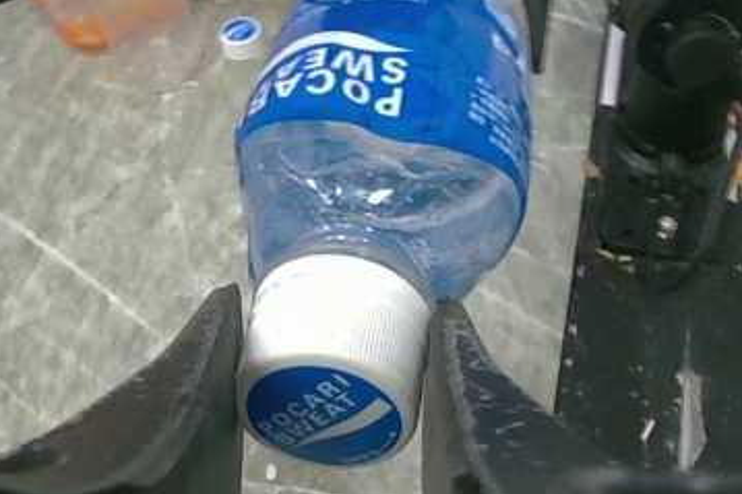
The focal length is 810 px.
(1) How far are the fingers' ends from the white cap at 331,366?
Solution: 1.1 inches.
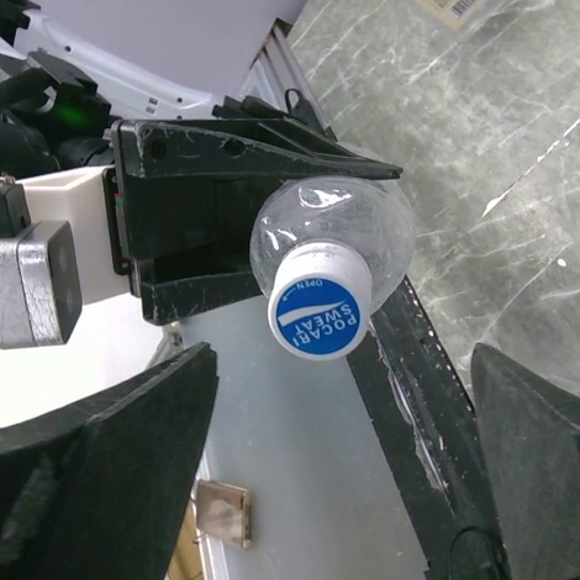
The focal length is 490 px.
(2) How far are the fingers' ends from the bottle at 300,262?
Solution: 1.2 inches.
